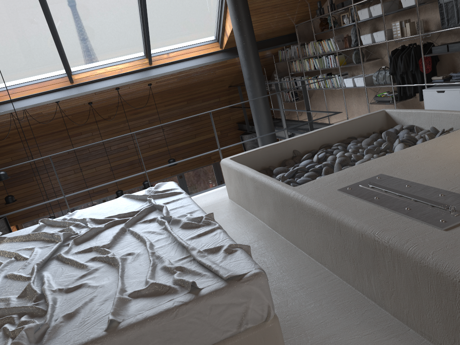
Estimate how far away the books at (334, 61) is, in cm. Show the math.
Edges: (332, 54), (335, 67)
Physical span ≈ 21.4 cm
Apparent span = sqrt((335 - 332)^2 + (67 - 54)^2) = 13 px
Focal length ≈ 400 px
Distance from the camera = focal length * physical span / apparent span = 400 * 21.4 / 13 = 658.5 cm
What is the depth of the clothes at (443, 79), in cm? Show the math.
Edges: (431, 79), (451, 78)
Physical span ≈ 22.8 cm
Apparent span = sqrt((451 - 431)^2 + (79 - 78)^2) = 20 px
Distance from the camera = focal length * physical span / apparent span = 400 * 22.8 / 20 = 456.0 cm
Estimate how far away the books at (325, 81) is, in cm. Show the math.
Edges: (328, 74), (323, 88)
Physical span ≈ 24.5 cm
Apparent span = sqrt((328 - 323)^2 + (88 - 74)^2) = 15 px
Distance from the camera = focal length * physical span / apparent span = 400 * 24.5 / 15 = 653.3 cm
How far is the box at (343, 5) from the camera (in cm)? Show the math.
Edges: (336, 6), (351, 1)
Physical span ≈ 24.4 cm
Apparent span = sqrt((351 - 336)^2 + (6 - 1)^2) = 16 px
Distance from the camera = focal length * physical span / apparent span = 400 * 24.4 / 16 = 610.0 cm
